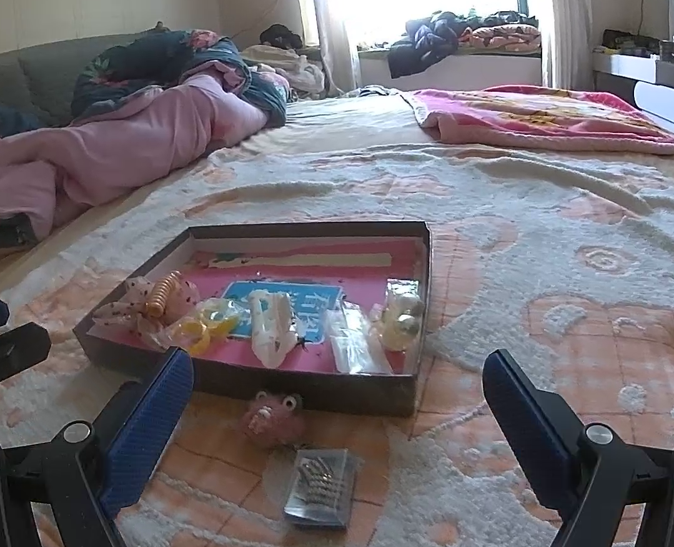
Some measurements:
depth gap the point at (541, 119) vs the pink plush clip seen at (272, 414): 630 mm
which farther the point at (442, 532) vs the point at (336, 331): the point at (336, 331)
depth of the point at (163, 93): 852 mm
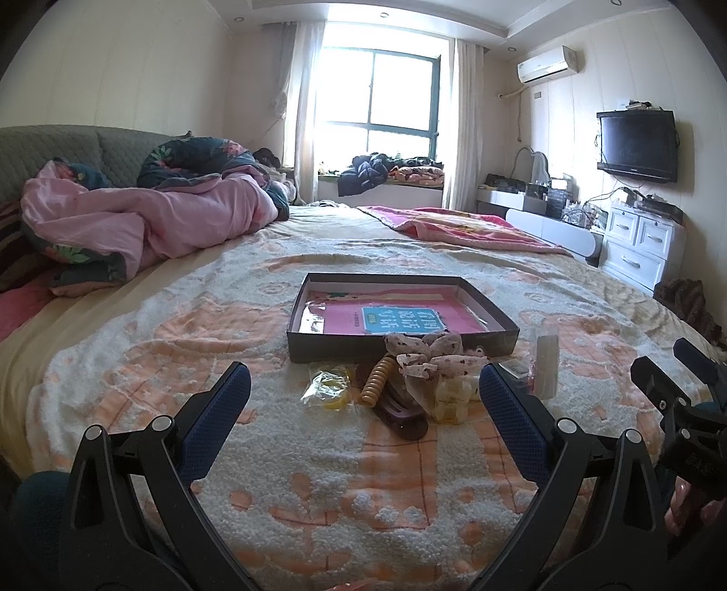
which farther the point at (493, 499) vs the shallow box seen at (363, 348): the shallow box seen at (363, 348)
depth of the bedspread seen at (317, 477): 173 mm
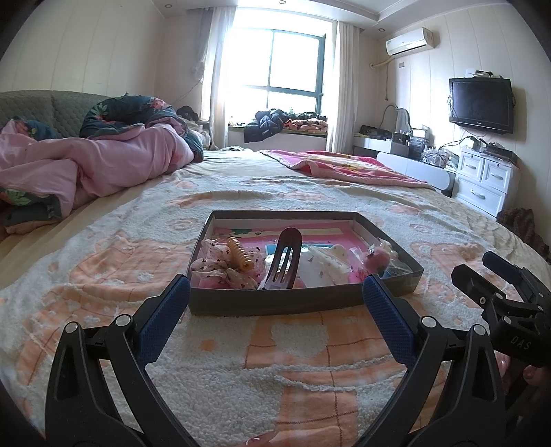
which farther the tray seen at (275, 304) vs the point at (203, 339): the tray seen at (275, 304)
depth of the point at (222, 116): 2377 mm
